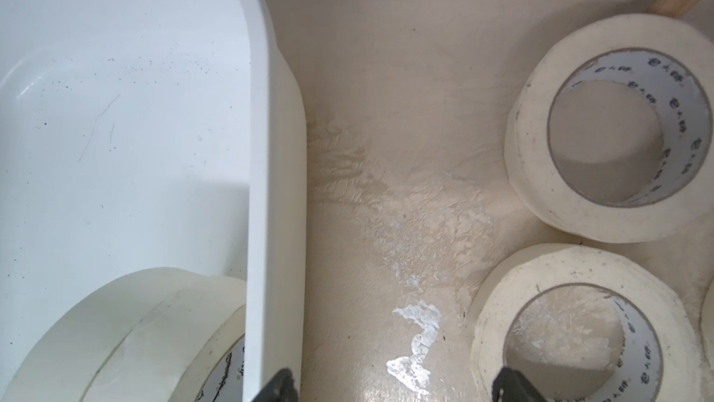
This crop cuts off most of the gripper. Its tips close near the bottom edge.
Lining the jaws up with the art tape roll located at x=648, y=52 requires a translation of 13.3 centimeters right and 8.5 centimeters up.
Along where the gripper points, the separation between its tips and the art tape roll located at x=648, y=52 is 12.5 centimeters.
